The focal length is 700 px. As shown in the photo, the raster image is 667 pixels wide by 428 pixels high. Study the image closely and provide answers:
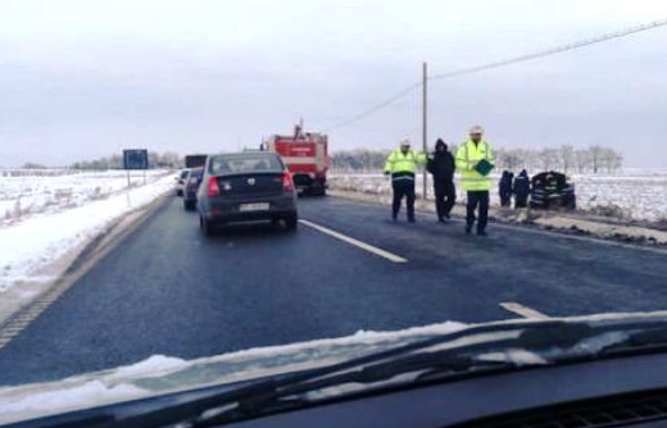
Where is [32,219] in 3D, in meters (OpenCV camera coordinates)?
(-8.70, 0.17, 20.43)

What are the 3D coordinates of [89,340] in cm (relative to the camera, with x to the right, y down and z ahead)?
(-186, 96, 535)

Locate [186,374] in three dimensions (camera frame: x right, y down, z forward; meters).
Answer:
(-0.51, 0.56, 2.42)

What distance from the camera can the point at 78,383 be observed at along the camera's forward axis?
2.40 m

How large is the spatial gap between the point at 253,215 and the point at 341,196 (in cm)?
1964

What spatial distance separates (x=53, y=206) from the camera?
98.7 ft

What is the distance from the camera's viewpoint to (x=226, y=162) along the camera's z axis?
14.1 meters

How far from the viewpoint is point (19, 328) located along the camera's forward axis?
587 centimetres

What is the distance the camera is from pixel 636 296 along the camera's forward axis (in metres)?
6.34

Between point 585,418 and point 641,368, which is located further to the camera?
point 641,368

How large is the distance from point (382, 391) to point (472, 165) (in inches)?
434

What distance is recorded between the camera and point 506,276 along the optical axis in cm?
783

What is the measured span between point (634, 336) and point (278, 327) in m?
3.51

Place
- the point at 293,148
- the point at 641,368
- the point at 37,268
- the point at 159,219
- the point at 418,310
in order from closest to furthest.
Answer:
the point at 641,368 → the point at 418,310 → the point at 37,268 → the point at 159,219 → the point at 293,148

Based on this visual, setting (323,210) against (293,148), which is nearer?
(323,210)

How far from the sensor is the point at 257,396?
1.94 meters

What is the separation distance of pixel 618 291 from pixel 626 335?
4.59 m

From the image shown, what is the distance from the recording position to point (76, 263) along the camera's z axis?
10212mm

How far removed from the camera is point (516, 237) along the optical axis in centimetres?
1224

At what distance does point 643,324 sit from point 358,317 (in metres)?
3.43

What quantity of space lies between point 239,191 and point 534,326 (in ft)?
36.3

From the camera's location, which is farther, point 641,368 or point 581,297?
point 581,297

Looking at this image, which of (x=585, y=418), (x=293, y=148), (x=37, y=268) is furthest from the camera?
(x=293, y=148)
